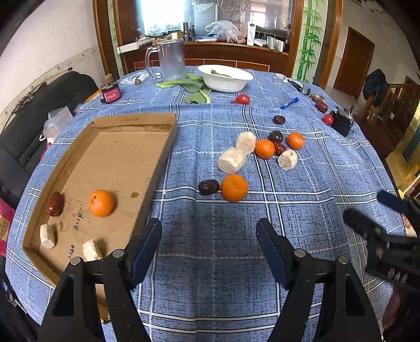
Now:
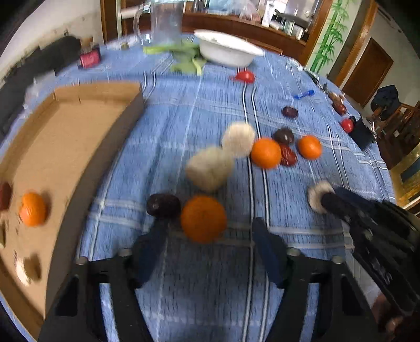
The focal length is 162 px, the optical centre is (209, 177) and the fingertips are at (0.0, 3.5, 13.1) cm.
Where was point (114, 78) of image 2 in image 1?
[146, 109]
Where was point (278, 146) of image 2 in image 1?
[272, 143]
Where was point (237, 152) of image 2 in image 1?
[246, 150]
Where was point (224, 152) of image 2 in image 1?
[239, 149]
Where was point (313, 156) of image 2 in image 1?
[298, 147]
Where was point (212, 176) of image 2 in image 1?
[235, 163]
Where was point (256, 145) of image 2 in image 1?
[257, 145]
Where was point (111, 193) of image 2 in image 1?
[170, 184]
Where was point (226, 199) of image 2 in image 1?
[245, 177]
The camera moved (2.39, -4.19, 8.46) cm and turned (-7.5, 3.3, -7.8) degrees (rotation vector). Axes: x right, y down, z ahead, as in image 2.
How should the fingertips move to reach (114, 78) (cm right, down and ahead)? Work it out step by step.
Match in image 1: (146, 109)
Lens distortion: too large to triangulate
Estimated depth ≈ 19.4 cm
Right of the camera ≈ -15.5 cm
Down from the camera ≈ -16.2 cm
From the fingertips = (right, down, depth) − fingertips = (-15.5, -16.2, 19.4) − (0.0, 3.5, 13.1) = (-15.5, -19.7, 6.3) cm
Between the fingers? no
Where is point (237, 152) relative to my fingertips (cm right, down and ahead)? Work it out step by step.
Match in image 1: (246, 150)
Lens distortion: small
With the camera's turn undone = (246, 150) rotated by (7.5, -3.3, 7.8) degrees = (242, 133)
Disparity in y = 133 − 152 = -19 px
Pixels from centre = 133 − 177 = -44 px
Depth = (focal length × move down − pixels from centre × move ahead) ÷ disparity = (162 × (-4.19) − (-44) × 8.46) ÷ (-19) = (-678.78 − (-372.24)) ÷ (-19) = -306.54 ÷ (-19) = 16.1 cm
Right of the camera = (x − centre x) × depth ÷ focal length = (237 − 209) × 16.1 ÷ 162 = 2.8 cm
Down from the camera = (y − centre y) × depth ÷ focal length = (152 − 177) × 16.1 ÷ 162 = -2.5 cm
From the fingertips = (right, down, depth) − fingertips = (2.8, -2.5, 16.1) − (0.0, 3.5, 13.1) = (2.8, -6.0, 3.0) cm
Between the fingers? no
